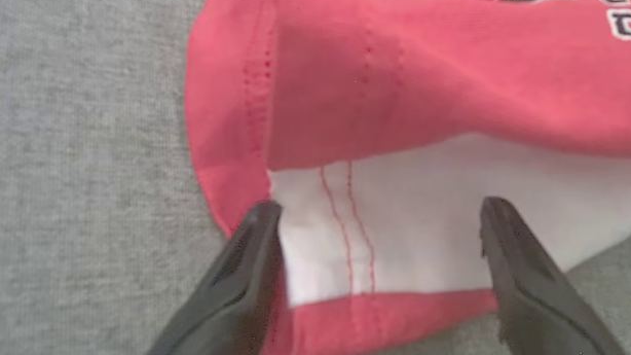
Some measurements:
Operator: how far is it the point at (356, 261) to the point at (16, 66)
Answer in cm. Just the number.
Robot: 7.3
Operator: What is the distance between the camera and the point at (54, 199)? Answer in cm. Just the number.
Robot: 9.1
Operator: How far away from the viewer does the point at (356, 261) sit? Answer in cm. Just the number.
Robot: 9.8
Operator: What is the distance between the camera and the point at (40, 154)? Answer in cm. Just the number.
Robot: 9.3
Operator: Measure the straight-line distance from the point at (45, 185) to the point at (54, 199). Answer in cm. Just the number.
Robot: 0.3
